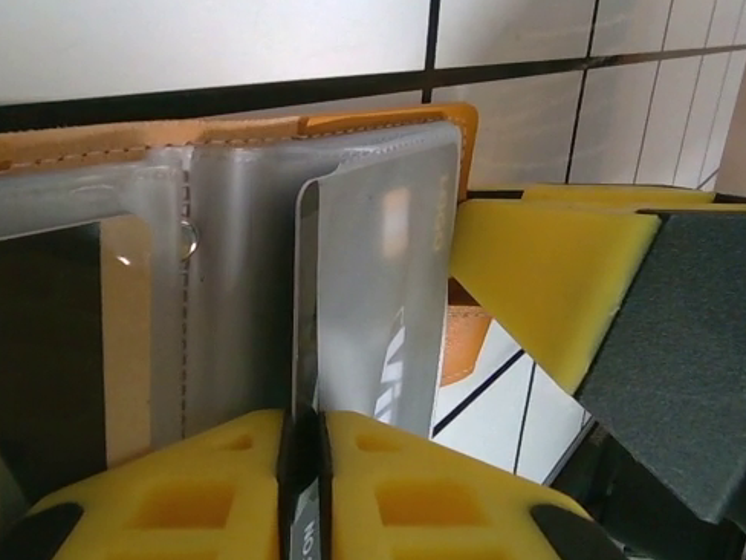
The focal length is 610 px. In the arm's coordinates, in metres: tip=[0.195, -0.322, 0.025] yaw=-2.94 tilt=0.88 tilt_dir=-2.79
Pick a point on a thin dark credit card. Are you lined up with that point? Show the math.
Thin dark credit card: at (304, 306)
Going straight down, the gripper lands at: (307, 438)
Gap right in the image ≈ -0.001 m
Gap up in the image ≈ 0.024 m
Image right, in the arm's axes = (cos(yaw), sin(yaw)) = (cos(-2.94), sin(-2.94)) = (-0.980, -0.200)
Image up, in the arm's axes = (-sin(yaw), cos(yaw)) = (0.200, -0.980)
Move = gap right * image right + gap up * image up = -0.001 * (-0.980, -0.200) + 0.024 * (0.200, -0.980) = (0.006, -0.023) m
Goal = tip + move = (0.195, -0.322) + (0.006, -0.023) = (0.201, -0.345) m
Distance to move = sqrt(0.006^2 + (-0.023)^2) = 0.024 m
Lined up (within 0.02 m)? 0.024 >= 0.02, so no
